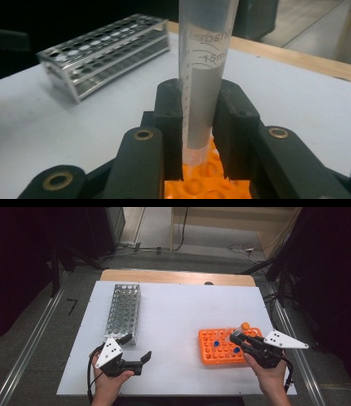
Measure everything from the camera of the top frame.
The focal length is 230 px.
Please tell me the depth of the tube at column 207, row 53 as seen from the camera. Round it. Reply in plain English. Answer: Depth: 0.07m.
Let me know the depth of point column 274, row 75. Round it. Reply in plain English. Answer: I'd say 0.42m.
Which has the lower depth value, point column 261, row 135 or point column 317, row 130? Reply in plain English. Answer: Point column 261, row 135 is in front.
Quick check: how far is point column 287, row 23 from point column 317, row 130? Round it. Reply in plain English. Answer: 2.41m
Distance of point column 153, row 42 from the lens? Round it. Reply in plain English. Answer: It's 0.50m away.
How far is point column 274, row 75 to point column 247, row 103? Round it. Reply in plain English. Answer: 0.38m or so.
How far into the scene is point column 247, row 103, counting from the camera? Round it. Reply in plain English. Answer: 0.08m from the camera.
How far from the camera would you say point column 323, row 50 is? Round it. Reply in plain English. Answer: About 1.86m.
